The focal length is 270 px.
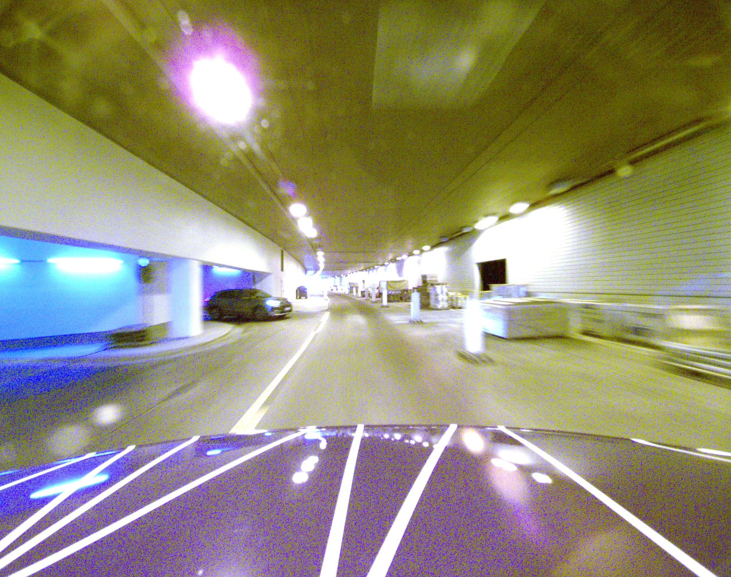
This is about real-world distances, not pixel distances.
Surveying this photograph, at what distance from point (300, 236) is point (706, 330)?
14744 mm

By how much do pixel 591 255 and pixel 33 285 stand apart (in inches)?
621

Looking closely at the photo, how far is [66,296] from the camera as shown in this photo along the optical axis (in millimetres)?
7498

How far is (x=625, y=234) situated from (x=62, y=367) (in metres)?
13.9

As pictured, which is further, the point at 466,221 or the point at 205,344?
the point at 466,221

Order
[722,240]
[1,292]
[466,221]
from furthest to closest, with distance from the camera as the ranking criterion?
[466,221]
[1,292]
[722,240]

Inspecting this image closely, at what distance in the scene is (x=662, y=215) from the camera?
633cm

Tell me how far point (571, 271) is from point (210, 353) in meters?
11.0

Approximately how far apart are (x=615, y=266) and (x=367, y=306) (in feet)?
48.8

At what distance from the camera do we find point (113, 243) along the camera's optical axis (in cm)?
526

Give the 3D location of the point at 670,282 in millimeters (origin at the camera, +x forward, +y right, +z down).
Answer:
(6205, 6751, -148)

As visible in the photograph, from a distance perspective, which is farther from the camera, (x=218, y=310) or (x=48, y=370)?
(x=218, y=310)

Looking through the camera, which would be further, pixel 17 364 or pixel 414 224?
pixel 414 224

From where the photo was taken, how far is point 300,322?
12.8 meters

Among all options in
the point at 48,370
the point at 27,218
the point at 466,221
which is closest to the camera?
the point at 27,218

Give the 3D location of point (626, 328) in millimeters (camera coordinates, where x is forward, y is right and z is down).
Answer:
(6408, 5974, 909)

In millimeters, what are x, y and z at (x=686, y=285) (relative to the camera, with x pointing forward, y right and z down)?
(5924, 6778, -66)

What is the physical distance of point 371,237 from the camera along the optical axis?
633 inches

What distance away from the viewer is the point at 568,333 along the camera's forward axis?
7012 millimetres

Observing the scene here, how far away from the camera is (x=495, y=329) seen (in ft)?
23.8

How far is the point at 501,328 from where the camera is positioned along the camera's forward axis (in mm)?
6971

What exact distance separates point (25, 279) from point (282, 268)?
13284 millimetres

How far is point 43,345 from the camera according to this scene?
7.42 metres
